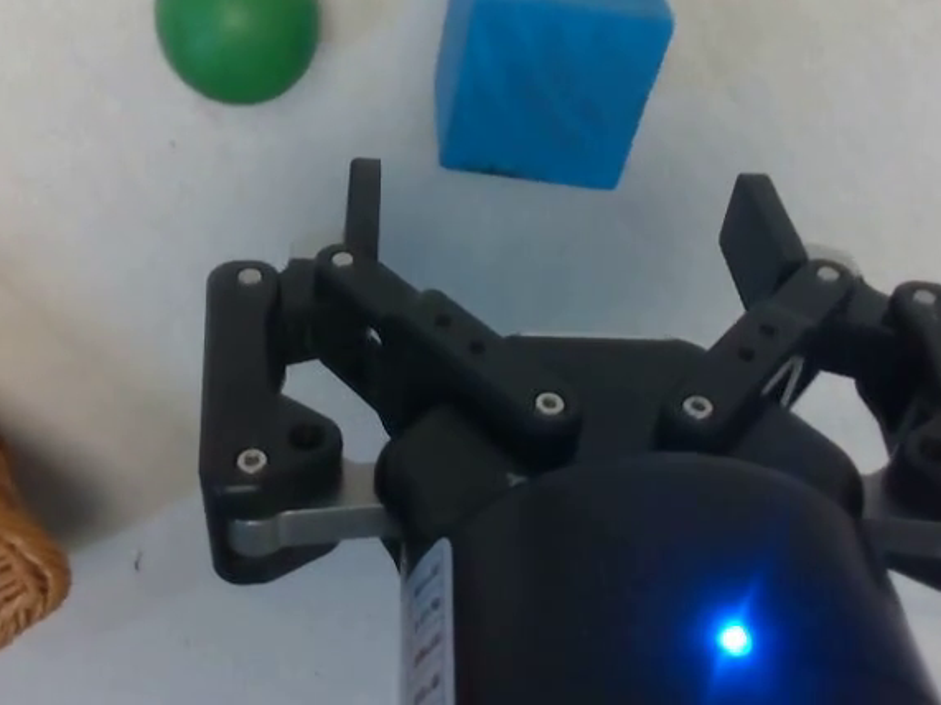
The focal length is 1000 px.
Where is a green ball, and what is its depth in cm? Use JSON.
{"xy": [238, 14], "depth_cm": 24.5}
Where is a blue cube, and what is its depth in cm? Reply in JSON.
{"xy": [549, 53], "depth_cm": 24.4}
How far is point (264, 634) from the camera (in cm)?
50.1
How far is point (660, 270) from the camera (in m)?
0.354
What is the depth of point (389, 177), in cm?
32.4
